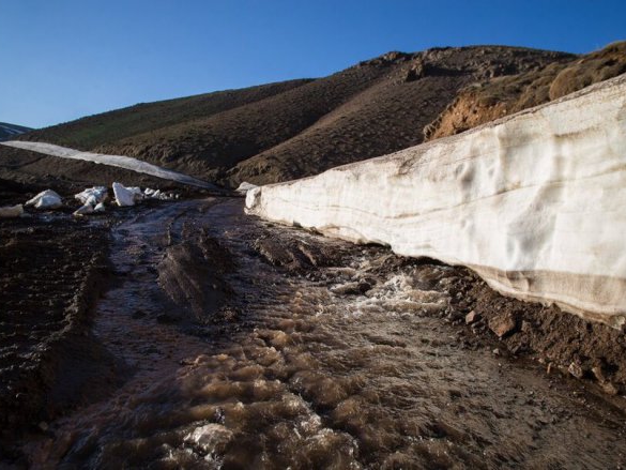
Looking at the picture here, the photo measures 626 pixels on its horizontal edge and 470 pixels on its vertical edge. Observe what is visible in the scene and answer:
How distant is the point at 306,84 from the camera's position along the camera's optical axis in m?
41.5

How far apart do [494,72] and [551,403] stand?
103ft

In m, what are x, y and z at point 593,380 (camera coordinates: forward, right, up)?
(2.31, 1.81, -0.94)

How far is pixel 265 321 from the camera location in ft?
11.8

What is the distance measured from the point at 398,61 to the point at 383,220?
40.5 metres

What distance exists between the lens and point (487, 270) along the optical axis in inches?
135

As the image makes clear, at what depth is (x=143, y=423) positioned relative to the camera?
217 centimetres

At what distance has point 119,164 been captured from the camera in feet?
72.2

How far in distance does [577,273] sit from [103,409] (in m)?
3.29

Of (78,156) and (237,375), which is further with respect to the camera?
(78,156)

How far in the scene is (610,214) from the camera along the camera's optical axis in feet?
7.94

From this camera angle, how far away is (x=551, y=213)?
284 cm

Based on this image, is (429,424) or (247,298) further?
(247,298)

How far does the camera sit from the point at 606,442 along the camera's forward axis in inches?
73.5

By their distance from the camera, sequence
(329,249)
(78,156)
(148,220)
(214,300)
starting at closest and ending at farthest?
(214,300) → (329,249) → (148,220) → (78,156)

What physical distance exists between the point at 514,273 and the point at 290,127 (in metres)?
26.8

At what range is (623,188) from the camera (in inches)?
92.8

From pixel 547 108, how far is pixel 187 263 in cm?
444

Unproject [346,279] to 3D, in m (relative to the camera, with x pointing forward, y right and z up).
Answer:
(4.67, 0.42, -0.56)

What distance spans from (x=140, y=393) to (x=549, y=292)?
10.1 ft

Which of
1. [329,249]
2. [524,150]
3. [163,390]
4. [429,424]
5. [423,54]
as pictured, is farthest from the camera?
[423,54]

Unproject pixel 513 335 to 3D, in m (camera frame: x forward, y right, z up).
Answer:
(2.91, 1.61, -0.81)

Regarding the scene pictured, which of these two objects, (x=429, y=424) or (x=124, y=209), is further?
(x=124, y=209)
